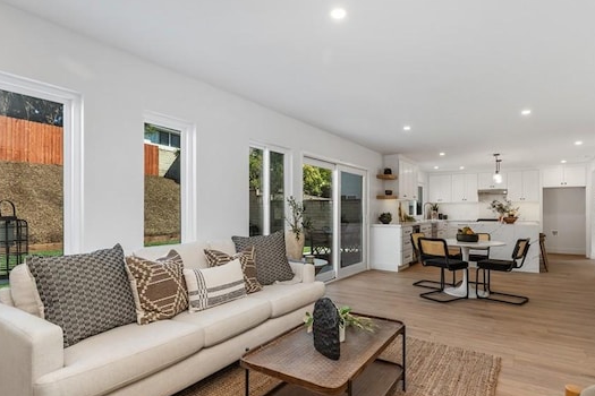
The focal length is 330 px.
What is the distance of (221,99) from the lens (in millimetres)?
3741

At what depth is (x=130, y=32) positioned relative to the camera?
2.61 metres

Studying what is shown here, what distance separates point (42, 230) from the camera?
2.55 m

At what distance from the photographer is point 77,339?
1929mm

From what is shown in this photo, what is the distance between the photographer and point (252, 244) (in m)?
3.39

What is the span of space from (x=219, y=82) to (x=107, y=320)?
2427mm

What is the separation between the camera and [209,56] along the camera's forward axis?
9.64 feet

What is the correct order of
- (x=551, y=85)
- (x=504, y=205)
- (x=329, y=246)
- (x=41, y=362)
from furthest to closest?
(x=504, y=205), (x=329, y=246), (x=551, y=85), (x=41, y=362)

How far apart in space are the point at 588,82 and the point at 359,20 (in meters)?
2.62

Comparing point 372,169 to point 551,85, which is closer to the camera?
point 551,85

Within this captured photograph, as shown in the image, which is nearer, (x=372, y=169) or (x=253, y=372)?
(x=253, y=372)

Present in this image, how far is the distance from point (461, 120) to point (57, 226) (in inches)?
188

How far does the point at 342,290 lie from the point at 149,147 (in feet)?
11.0

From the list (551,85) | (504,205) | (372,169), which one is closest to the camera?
(551,85)

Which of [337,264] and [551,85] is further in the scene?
[337,264]

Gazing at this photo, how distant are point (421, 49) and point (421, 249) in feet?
9.59

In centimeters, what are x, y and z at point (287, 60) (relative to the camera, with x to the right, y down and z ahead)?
(-8, -118, 296)

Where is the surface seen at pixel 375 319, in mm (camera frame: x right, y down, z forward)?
(565, 876, 2308)

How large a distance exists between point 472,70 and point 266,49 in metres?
1.86

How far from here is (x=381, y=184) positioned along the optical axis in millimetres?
7473

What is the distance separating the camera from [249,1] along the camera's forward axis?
7.09ft

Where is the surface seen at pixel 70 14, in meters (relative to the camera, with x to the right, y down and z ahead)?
(-1.50, -1.22, 2.40)

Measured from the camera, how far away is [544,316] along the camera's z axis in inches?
141
